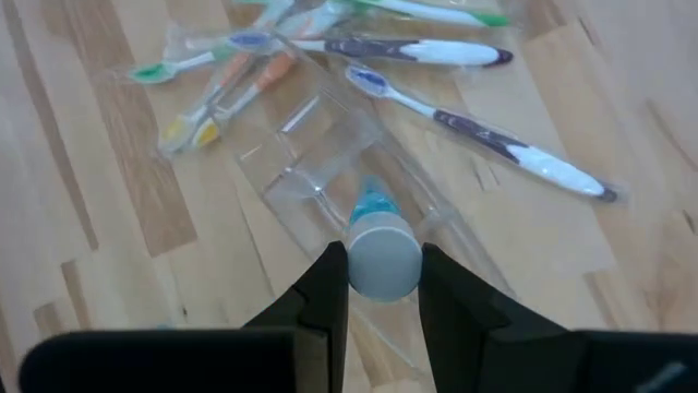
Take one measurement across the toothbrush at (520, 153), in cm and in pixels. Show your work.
Real size ≈ 19.0 cm
Edge pixels: (346, 69), (616, 200)
Size in pixels = √((616 - 346)² + (200 - 69)²) = 300 px
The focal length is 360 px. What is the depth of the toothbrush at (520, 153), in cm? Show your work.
Distance = focal length × real size / size in pixels = 360 × 19.0 / 300 = 22.8 cm
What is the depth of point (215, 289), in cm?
27.2
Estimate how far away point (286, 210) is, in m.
0.260
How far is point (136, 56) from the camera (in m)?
0.285
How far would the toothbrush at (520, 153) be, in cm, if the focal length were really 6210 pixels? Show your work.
Distance = focal length × real size / size in pixels = 6210 × 19.0 / 300 = 393.3 cm
